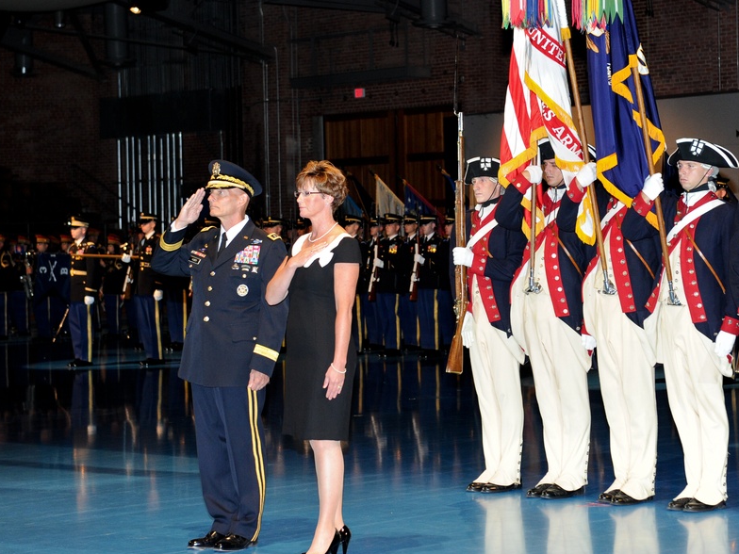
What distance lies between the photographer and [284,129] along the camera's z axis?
2541 cm

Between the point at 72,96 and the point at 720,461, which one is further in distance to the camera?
the point at 72,96

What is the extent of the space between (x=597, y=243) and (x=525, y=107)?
1057 millimetres

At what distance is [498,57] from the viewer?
2297 cm

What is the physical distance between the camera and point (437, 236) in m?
16.6

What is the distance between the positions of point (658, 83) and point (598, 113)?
48.6ft

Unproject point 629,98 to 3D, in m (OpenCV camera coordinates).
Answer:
(1.35, -0.93, 6.93)

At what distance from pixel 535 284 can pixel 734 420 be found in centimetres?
343

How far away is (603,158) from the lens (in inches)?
267

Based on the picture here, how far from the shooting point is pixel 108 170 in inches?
1130

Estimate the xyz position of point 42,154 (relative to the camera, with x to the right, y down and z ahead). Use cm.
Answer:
(-712, -266, 2921)

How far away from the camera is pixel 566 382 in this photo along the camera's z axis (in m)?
6.95

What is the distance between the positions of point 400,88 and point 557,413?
17692 mm

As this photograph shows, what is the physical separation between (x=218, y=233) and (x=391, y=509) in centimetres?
170

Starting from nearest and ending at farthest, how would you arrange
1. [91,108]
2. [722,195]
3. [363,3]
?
[722,195] → [363,3] → [91,108]

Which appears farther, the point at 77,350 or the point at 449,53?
the point at 449,53

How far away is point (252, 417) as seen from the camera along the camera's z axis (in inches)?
227

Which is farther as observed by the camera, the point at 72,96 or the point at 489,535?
the point at 72,96

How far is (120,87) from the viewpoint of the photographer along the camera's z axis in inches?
1118

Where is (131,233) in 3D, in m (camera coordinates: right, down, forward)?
(-3.49, -0.64, 19.64)

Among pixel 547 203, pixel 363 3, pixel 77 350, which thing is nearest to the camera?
pixel 547 203

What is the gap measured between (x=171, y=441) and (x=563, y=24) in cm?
399

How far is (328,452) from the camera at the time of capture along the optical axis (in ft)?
18.0
